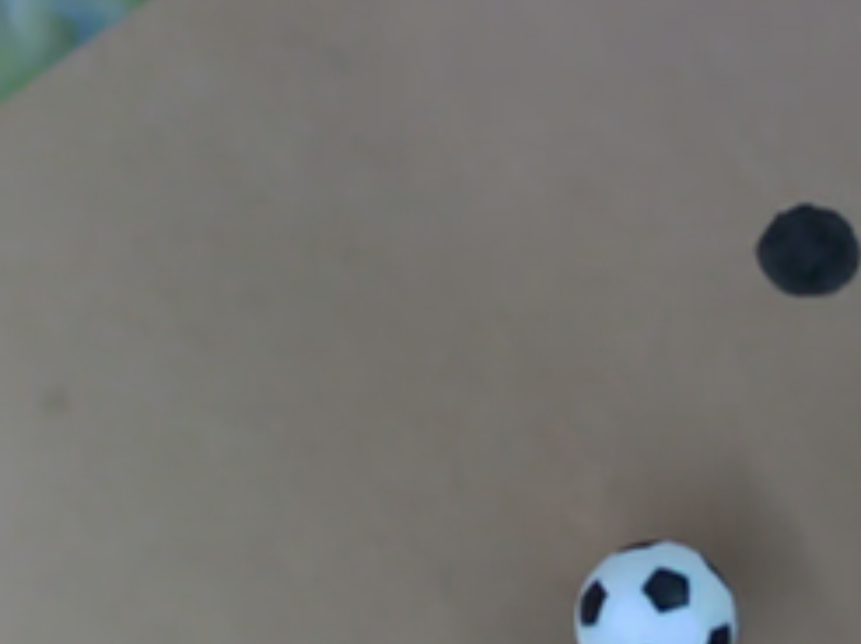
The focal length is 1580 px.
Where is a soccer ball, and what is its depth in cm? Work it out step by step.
Position in the image: (652, 596)
Edges: (579, 623), (733, 623)
Apparent size = 733 − 579 = 154 px
Actual size ≈ 3.3 cm
Depth = focal length × actual size / apparent size = 1580 × 3.3 / 154 = 33.9 cm
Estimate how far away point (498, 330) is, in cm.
37.0
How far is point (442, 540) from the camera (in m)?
0.37
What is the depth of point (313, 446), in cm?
37.4
